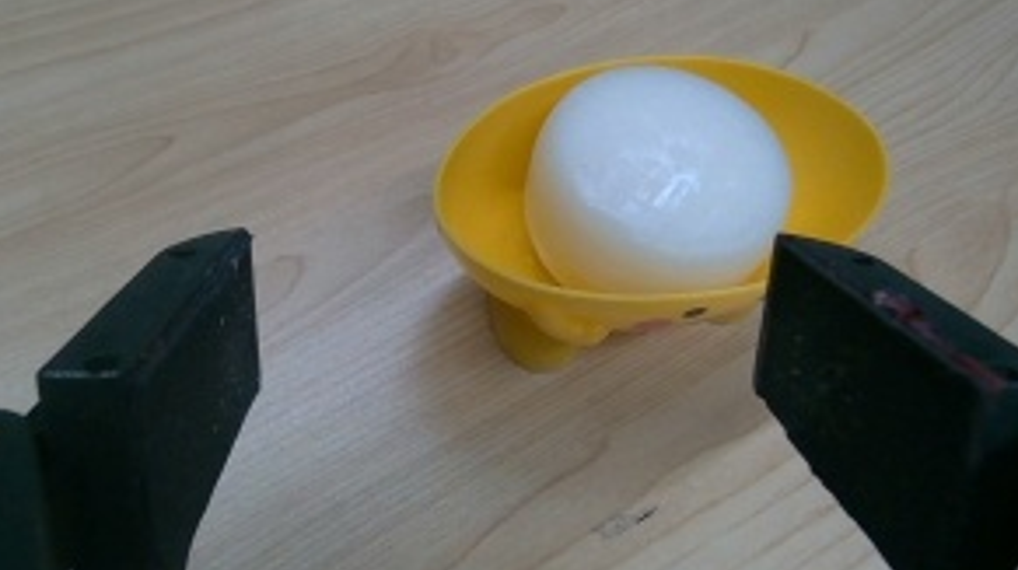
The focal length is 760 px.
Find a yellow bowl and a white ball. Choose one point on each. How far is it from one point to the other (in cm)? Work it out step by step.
Yellow bowl: at (554, 319), depth: about 18.5 cm
White ball: at (659, 180), depth: about 18.2 cm
Offset in the image plane: about 4.2 cm
Depth offset = 18.5 - 18.2 = 0.3 cm
Total distance = sqrt(offset in the image plane^2 + depth offset^2) = sqrt(4.2^2 + 0.3^2) = 4.2 cm
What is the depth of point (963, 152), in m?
0.287
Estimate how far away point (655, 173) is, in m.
0.183
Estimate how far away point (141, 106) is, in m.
0.261
